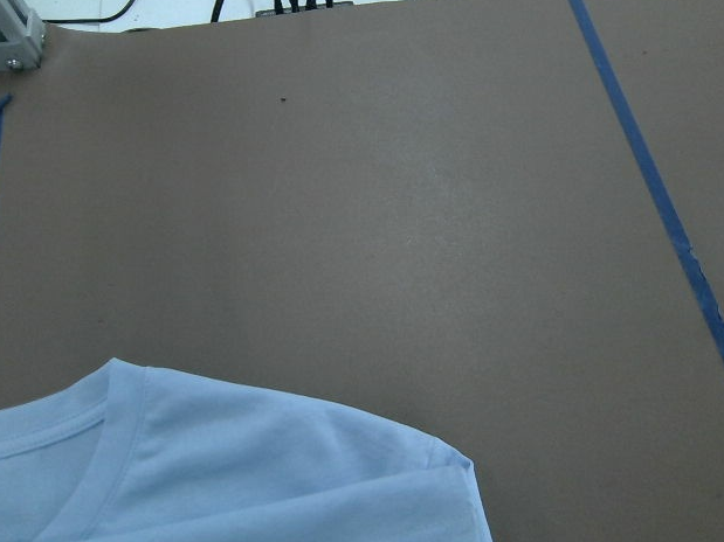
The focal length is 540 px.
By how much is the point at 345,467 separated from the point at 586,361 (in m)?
0.135

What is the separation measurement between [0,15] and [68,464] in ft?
0.883

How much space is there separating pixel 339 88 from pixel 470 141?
0.094m

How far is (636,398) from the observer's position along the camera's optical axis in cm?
27.3

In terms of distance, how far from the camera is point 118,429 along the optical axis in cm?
26.8

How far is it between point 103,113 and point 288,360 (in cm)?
20.9

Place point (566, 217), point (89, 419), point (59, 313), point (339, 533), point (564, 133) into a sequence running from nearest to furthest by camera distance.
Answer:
point (339, 533), point (89, 419), point (59, 313), point (566, 217), point (564, 133)

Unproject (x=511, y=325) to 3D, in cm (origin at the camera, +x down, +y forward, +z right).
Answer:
(2.9, 29.0, 8.0)

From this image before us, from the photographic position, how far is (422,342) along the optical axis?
28.6 cm

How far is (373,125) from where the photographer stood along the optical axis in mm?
346

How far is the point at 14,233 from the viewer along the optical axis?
31.5 cm

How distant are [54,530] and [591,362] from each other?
27.3 cm

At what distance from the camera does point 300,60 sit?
37.0 cm

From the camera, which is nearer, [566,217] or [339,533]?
[339,533]

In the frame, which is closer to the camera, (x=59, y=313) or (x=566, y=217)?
(x=59, y=313)

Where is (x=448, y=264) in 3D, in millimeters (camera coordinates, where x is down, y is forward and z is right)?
(-4, 305, 49)

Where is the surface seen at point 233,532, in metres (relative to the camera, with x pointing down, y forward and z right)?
(0.119, 0.247, -0.059)

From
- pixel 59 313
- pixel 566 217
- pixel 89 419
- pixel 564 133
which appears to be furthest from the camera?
pixel 564 133

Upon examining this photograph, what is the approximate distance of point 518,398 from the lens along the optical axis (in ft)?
0.898

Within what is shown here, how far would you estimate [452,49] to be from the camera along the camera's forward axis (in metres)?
0.373

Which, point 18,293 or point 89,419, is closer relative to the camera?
point 89,419

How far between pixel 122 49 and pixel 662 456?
0.412 metres

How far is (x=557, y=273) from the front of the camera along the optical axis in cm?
30.2
